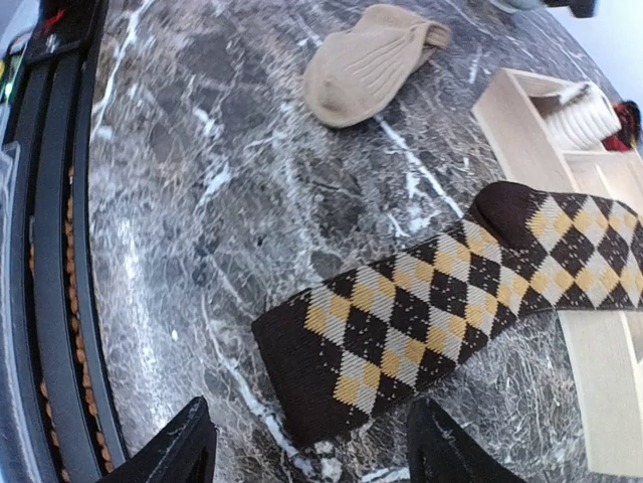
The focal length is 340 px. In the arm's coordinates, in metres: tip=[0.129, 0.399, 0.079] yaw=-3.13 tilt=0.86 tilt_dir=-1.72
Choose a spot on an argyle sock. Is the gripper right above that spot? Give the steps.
Argyle sock: at (365, 339)
Where the gripper would land: (289, 403)
Error right in the picture ≈ 0.038 m
Error up in the picture ≈ 0.032 m
Picture right, in the arm's axes = (cos(yaw), sin(yaw)) = (cos(-3.13), sin(-3.13)) = (-1.000, -0.012)
Picture up, in the arm's axes = (-sin(yaw), cos(yaw)) = (0.012, -1.000)
Move = error right × picture right + error up × picture up = 0.038 × (-1.000, -0.012) + 0.032 × (0.012, -1.000) = (-0.038, -0.032) m
Target = tip + move = (0.129, 0.399) + (-0.038, -0.032) = (0.091, 0.367) m
Distance to move = √((-0.038)² + (-0.032)²) = 0.050 m
Lined up (within 0.02 m)? 0.050 ≥ 0.02, so no
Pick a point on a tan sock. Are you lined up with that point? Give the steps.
Tan sock: at (363, 64)
Where the gripper would land: (289, 403)
Error right in the picture ≈ 0.043 m
Error up in the picture ≈ 0.209 m
Picture right, in the arm's axes = (cos(yaw), sin(yaw)) = (cos(-3.13), sin(-3.13)) = (-1.000, -0.012)
Picture up, in the arm's axes = (-sin(yaw), cos(yaw)) = (0.012, -1.000)
Move = error right × picture right + error up × picture up = 0.043 × (-1.000, -0.012) + 0.209 × (0.012, -1.000) = (-0.040, -0.210) m
Target = tip + move = (0.129, 0.399) + (-0.040, -0.210) = (0.089, 0.189) m
Distance to move = √((-0.040)² + (-0.210)²) = 0.214 m
Lined up (within 0.02 m)? 0.214 ≥ 0.02, so no
